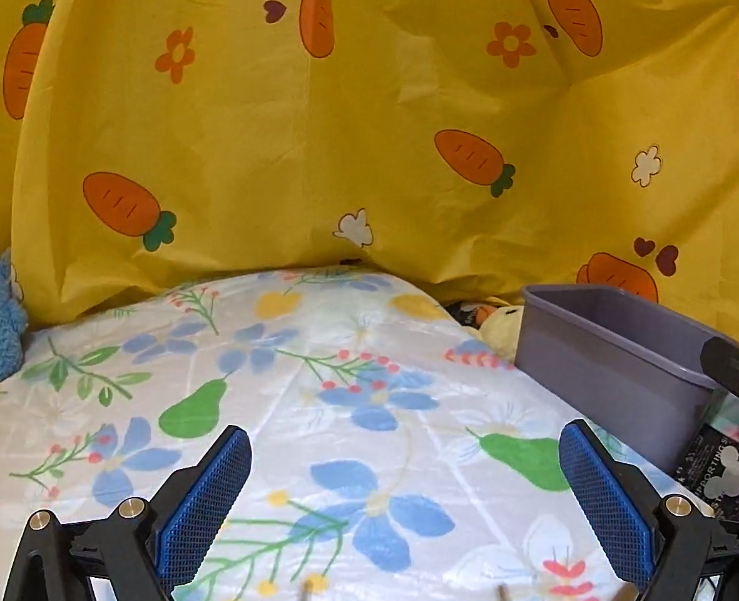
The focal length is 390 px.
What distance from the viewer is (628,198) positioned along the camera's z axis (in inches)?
19.14

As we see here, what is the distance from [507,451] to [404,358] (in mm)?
151

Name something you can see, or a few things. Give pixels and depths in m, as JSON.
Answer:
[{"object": "pale yellow plush", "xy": [501, 325], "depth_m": 0.523}, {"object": "floral quilt", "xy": [348, 426], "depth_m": 0.296}]

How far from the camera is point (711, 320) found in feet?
1.31

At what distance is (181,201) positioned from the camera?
0.49 m

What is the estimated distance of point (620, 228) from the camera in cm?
50.6

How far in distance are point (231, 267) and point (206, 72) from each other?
11.08 inches

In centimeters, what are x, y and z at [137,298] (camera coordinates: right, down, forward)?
(-34.8, -0.8, 49.4)

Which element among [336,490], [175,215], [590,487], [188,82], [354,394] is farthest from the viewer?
[175,215]

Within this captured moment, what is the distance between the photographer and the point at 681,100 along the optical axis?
1.196 ft

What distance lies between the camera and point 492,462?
25.5 centimetres

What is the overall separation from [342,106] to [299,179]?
4.48 inches

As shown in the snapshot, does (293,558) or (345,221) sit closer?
(293,558)

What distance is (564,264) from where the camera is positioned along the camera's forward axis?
62.8 cm

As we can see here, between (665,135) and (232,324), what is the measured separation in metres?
0.68

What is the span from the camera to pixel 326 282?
0.52 m

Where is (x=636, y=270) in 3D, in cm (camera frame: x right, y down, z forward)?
(42.9, -5.6, 50.6)

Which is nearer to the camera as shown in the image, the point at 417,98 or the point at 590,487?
the point at 590,487
